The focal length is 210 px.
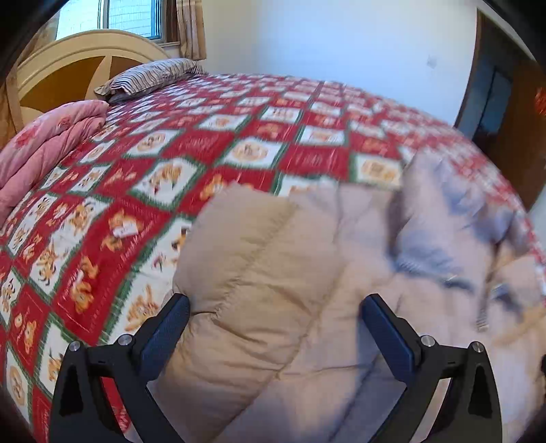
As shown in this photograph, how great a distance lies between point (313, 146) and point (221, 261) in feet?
0.884

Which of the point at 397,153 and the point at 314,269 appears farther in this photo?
the point at 397,153

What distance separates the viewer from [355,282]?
0.120 m

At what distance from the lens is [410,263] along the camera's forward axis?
0.137 metres

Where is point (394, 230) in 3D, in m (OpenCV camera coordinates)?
(0.099, -0.004, 0.155)

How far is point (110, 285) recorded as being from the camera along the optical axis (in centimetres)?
14.2

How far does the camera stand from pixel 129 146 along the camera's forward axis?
0.303 meters

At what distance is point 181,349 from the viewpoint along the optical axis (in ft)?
0.288

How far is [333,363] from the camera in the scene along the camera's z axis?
92 mm

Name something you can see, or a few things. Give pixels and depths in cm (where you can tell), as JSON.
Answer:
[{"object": "striped pillow", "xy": [150, 77], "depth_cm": 65.5}, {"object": "folded pink quilt", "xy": [44, 143]}, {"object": "wooden headboard", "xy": [68, 58]}, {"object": "padded beige jacket", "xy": [266, 273], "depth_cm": 10.7}]

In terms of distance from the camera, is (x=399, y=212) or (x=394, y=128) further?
(x=394, y=128)

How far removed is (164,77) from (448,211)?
1216mm

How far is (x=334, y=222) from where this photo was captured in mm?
158

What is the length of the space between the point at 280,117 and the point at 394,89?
5.707ft

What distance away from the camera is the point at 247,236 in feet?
0.380

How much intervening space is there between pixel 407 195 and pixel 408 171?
33mm

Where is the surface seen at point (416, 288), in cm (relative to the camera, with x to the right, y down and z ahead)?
(10.2, 3.9, 12.4)

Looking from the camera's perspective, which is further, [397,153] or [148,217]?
[397,153]
